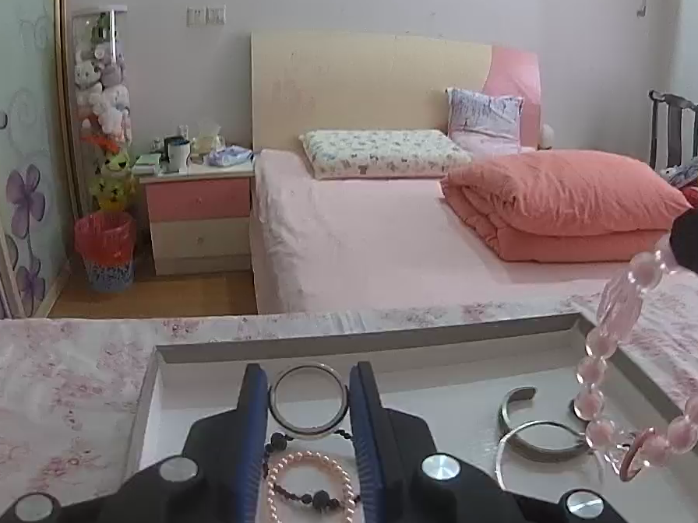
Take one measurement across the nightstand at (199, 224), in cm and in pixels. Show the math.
Real size ≈ 46.9 cm
Endpoints: (196, 163), (203, 273)
Size in the image = sqrt((203 - 196)^2 + (273 - 163)^2) = 110 px
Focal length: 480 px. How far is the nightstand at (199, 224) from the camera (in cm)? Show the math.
Depth = focal length * real size / size in the image = 480 * 46.9 / 110 = 204.7 cm
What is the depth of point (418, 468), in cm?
7.7
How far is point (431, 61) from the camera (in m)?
2.08
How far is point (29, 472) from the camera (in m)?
0.23
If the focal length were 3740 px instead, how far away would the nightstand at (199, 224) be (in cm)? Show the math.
Depth = focal length * real size / size in the image = 3740 * 46.9 / 110 = 1594.6 cm
